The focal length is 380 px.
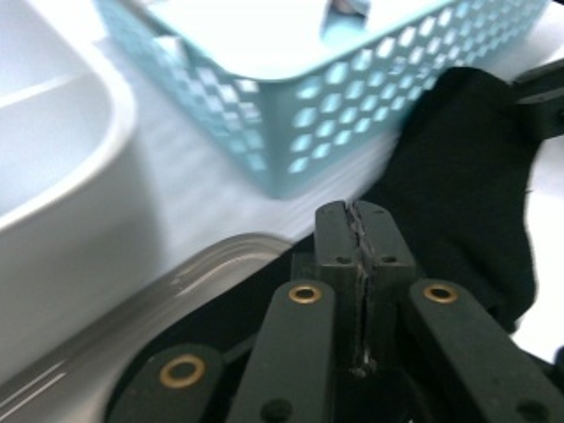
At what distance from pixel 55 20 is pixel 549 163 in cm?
25.5

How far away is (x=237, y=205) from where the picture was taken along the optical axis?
0.193 m

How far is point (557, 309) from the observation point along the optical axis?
0.537 feet

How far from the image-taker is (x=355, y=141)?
0.674ft

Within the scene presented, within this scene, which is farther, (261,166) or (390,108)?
(390,108)

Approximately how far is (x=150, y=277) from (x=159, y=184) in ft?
0.182

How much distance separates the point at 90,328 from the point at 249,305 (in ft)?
0.202

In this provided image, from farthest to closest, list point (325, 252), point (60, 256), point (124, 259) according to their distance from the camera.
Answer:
point (124, 259) > point (60, 256) > point (325, 252)

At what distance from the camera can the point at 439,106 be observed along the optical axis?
0.212 m

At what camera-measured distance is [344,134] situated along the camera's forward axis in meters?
0.191

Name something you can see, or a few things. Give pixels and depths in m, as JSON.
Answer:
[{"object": "sock", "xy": [462, 175], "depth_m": 0.194}]

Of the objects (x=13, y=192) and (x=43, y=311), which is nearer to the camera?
(x=43, y=311)

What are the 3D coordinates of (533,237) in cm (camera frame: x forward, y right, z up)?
(18.6, 12.8, -1.3)

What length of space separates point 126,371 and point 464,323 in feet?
0.405

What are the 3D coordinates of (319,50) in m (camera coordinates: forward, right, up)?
(0.266, 0.027, 0.113)

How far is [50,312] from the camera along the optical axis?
0.129m

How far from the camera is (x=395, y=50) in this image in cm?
16.5

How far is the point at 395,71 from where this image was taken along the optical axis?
0.180 m
